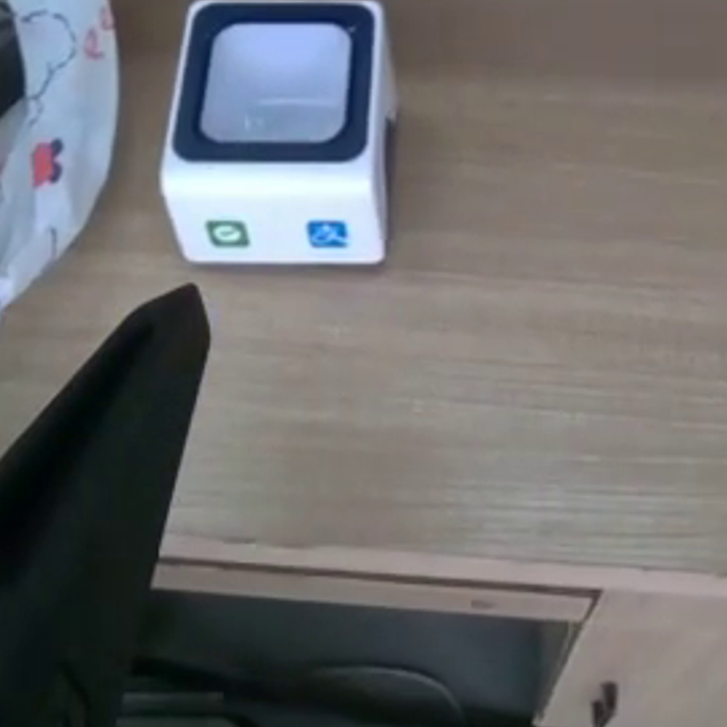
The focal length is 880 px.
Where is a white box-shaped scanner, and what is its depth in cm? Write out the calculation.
Location: (275, 170)
Opposite edges: (278, 1), (278, 262)
Span in the image = 262 - 1 = 261 px
True span ≈ 12.4 cm
Distance from the camera = focal length × true span / span in the image = 880 × 12.4 / 261 = 41.8 cm
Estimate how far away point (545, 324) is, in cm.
41.5
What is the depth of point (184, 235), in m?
0.406
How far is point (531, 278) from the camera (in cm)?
42.9
